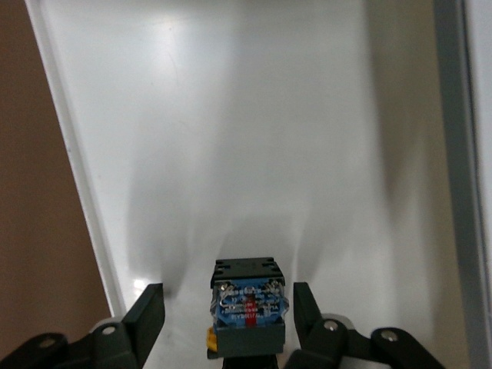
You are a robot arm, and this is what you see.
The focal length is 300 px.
how far left right up down to get on the yellow button at column 211, row 340
[inches]
=> 0.2 in left, 0.3 in down.
